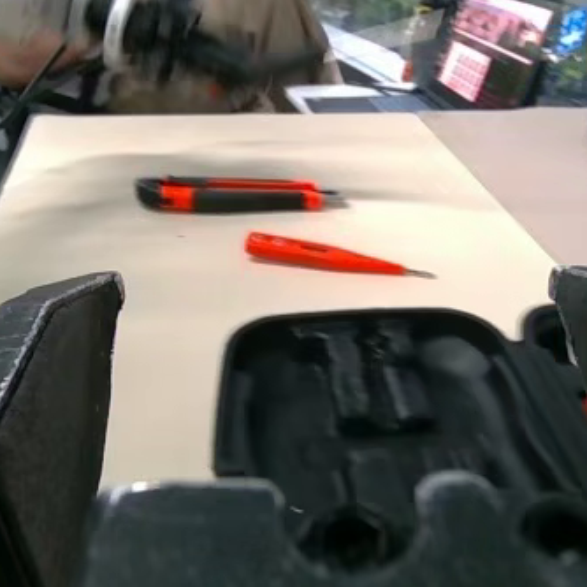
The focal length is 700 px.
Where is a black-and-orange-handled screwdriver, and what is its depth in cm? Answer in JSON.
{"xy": [278, 250], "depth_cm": 44.3}
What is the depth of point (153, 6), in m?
0.450
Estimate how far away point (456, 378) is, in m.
0.329
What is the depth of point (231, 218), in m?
0.498
